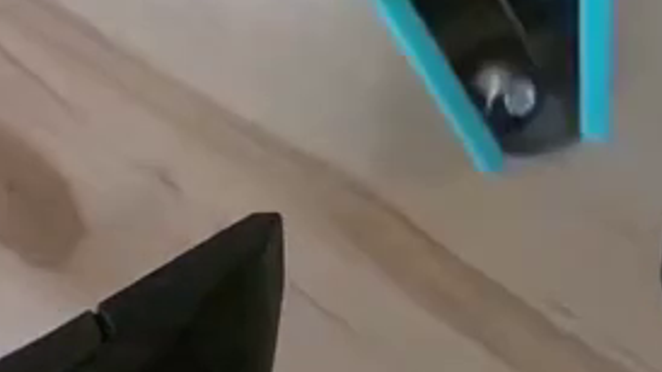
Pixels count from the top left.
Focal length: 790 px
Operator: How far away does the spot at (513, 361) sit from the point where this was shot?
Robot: 123 millimetres
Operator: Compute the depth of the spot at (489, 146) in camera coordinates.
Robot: 111 millimetres
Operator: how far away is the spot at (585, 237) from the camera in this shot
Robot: 118 millimetres
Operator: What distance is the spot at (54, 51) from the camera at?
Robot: 125 millimetres
